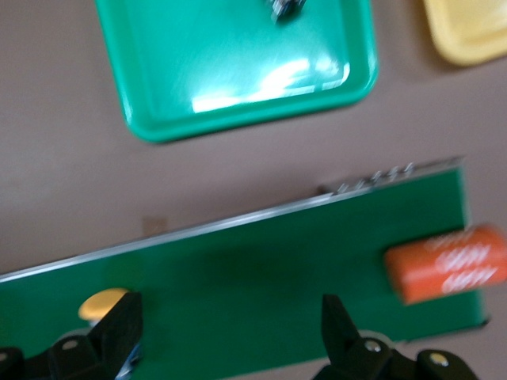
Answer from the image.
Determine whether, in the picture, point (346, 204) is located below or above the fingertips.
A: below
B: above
B
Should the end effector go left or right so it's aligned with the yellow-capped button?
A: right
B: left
B
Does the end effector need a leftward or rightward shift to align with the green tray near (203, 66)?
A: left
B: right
A
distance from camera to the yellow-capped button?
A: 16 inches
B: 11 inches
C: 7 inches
B
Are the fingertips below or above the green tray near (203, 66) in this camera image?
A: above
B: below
B
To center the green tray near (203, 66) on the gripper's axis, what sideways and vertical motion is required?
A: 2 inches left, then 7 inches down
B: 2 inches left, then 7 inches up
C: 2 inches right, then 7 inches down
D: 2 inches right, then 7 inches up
B
